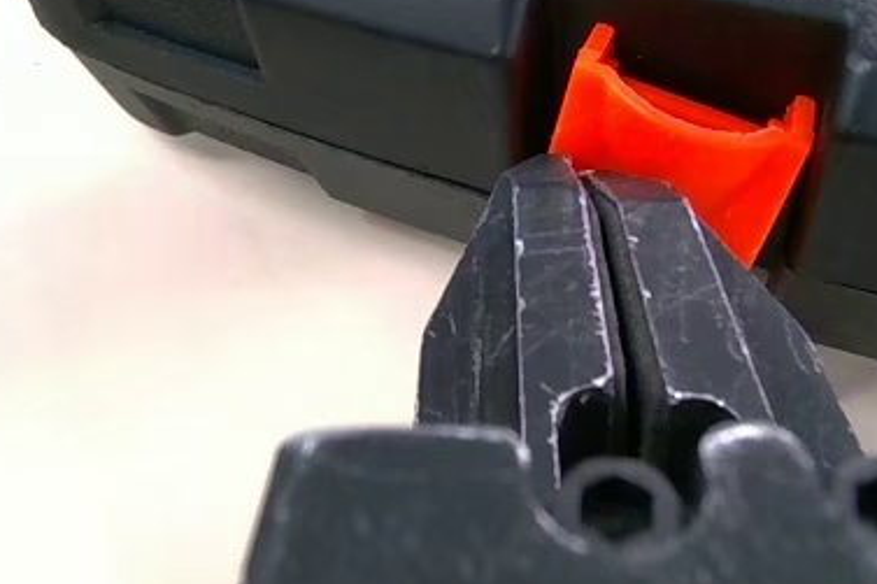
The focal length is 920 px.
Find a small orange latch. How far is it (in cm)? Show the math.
Position in the image: (680, 136)
Edge pixels: (567, 88), (794, 189)
Apparent size = √((794 - 567)² + (189 - 88)²) = 248 px
Physical size ≈ 2.7 cm
Distance = focal length · physical size / apparent size = 920 · 2.7 / 248 = 10.0 cm
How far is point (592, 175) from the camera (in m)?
0.099
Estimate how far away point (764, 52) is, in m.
0.100
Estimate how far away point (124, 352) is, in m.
0.149
